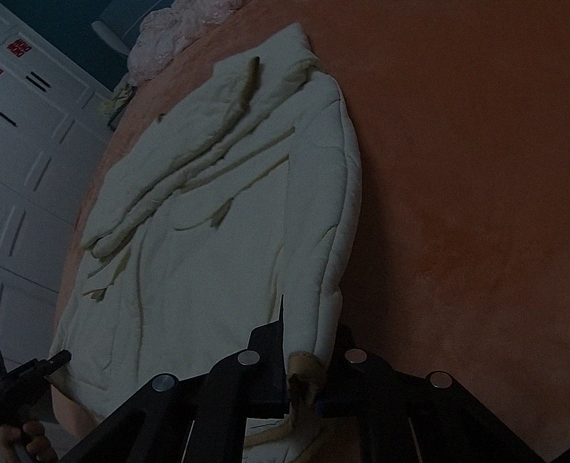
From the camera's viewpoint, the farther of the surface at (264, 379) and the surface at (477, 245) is the surface at (477, 245).
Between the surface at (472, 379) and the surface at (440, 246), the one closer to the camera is the surface at (472, 379).
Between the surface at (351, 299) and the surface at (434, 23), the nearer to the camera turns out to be the surface at (351, 299).
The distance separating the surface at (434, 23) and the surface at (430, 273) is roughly 308 millimetres.
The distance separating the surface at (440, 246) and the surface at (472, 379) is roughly 76 millimetres.
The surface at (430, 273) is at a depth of 136 millimetres.
